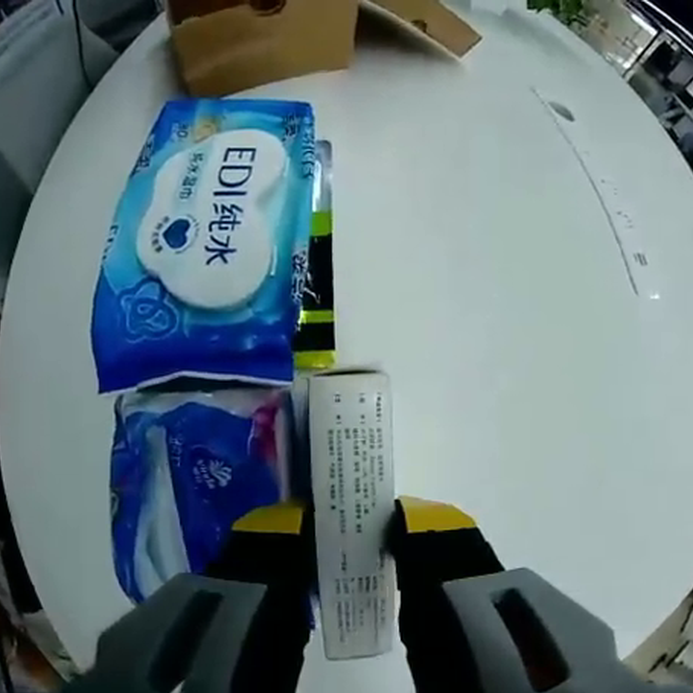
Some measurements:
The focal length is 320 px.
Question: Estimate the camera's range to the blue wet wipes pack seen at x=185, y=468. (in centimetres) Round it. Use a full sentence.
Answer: Relative to the camera, the blue wet wipes pack seen at x=185, y=468 sits at a depth of 10cm.

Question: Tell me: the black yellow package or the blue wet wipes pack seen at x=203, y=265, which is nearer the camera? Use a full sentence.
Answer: Of the two, the black yellow package and the blue wet wipes pack seen at x=203, y=265, the one nearest the camera is the blue wet wipes pack.

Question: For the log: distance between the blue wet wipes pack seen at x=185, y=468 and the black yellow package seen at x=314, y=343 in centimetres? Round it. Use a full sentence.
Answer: The vector from the blue wet wipes pack seen at x=185, y=468 to the black yellow package seen at x=314, y=343 has a length of 9cm.

